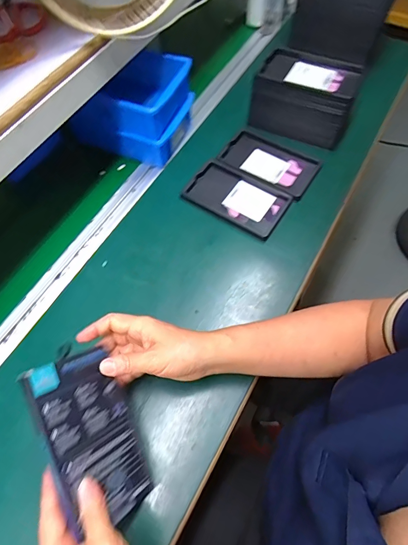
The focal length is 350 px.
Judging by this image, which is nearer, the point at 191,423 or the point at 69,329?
the point at 191,423

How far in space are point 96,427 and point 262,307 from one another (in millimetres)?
259

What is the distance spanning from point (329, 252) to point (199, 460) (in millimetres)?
1130

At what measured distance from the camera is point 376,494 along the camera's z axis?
0.242 meters

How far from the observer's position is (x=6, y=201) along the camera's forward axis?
623 mm

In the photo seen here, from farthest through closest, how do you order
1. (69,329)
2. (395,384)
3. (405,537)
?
1. (69,329)
2. (395,384)
3. (405,537)

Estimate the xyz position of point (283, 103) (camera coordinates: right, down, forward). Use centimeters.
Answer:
(13.0, -27.8, 58.3)

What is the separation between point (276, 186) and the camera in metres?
0.581

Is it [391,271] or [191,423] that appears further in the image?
[391,271]

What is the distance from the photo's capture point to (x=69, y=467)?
0.326 m

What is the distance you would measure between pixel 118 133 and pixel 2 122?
0.236 m

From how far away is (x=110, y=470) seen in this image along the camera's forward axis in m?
0.358

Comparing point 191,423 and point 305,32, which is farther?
point 305,32

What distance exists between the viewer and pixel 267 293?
0.507 metres

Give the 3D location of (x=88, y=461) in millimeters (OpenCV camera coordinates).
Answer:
(-112, 182, 342)

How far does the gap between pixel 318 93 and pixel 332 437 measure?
1.631 ft

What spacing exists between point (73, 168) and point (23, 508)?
1.679ft

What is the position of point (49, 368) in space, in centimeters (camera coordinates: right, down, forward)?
(-14.9, 9.3, 33.9)

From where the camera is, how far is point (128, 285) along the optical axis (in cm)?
51.2

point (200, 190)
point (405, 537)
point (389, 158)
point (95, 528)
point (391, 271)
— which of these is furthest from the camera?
point (391, 271)

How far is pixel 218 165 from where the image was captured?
23.73 inches

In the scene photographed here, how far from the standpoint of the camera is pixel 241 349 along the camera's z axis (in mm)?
393

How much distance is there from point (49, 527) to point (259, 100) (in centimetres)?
63.1
